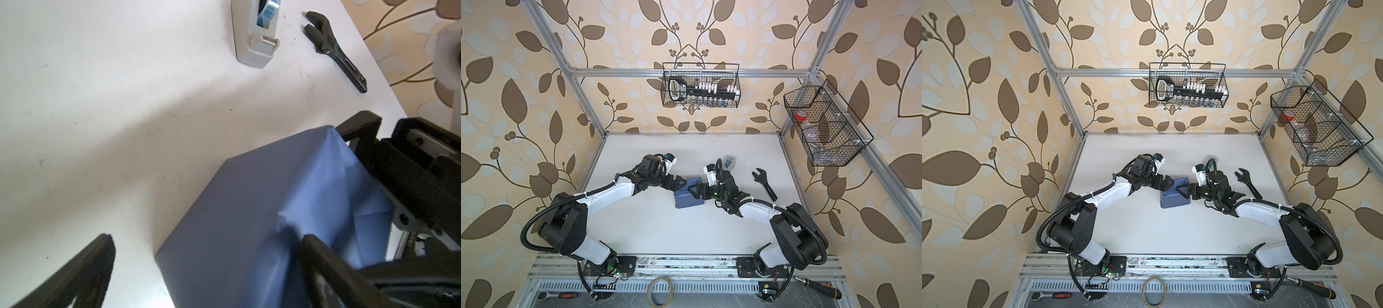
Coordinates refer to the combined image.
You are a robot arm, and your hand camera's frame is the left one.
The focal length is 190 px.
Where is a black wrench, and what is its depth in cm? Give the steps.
Location: (334, 49)
Opposite edges: (306, 12), (364, 92)
Span in pixels = sqrt((364 - 306)^2 + (92 - 12)^2) = 99 px
True span ≈ 20.2 cm
Distance from the camera = focal length * true span / span in pixels = 190 * 20.2 / 99 = 38.8 cm
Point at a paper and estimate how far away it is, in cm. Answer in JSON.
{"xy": [230, 218], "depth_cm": 12.9}
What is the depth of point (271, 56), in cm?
28.0
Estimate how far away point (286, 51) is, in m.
0.340
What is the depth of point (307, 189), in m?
0.105
